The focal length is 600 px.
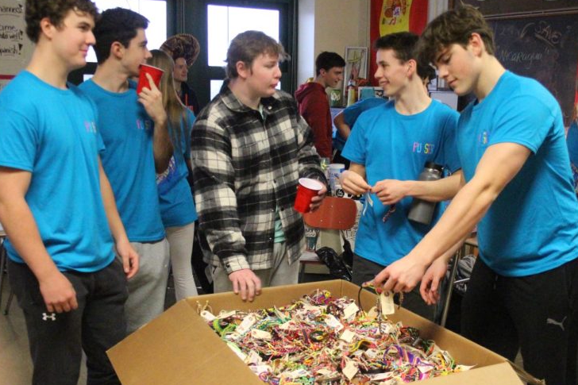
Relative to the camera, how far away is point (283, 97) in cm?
214

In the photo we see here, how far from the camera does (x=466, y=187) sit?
1390 mm

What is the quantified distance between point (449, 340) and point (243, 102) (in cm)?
102

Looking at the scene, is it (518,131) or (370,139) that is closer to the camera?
(518,131)

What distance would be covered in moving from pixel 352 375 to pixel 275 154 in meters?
0.95

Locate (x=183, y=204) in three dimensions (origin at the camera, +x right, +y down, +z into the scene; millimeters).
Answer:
(-445, 50, 2529)

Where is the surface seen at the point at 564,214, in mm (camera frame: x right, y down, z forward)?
(729, 59, 1558)

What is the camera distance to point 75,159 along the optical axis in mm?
1714

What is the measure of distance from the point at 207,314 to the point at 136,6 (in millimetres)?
4968

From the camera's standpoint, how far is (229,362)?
123 cm

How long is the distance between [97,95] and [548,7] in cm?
373

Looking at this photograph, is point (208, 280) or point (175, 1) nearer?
point (208, 280)

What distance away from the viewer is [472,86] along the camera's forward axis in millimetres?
1604

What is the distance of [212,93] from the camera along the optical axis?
6336 mm

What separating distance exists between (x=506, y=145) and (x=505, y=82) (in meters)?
0.22

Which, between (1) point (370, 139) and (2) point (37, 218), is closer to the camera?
(2) point (37, 218)

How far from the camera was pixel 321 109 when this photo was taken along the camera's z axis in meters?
4.95

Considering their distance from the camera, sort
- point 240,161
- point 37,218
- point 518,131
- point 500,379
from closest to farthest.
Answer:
point 500,379 < point 518,131 < point 37,218 < point 240,161

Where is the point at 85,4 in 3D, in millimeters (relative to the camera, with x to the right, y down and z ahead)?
(-578, -535, 1727)

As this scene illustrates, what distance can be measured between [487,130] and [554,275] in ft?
1.40

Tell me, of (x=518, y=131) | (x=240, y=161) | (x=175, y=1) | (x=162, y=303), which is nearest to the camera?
(x=518, y=131)

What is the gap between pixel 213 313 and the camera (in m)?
1.68

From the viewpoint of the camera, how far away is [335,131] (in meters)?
6.16
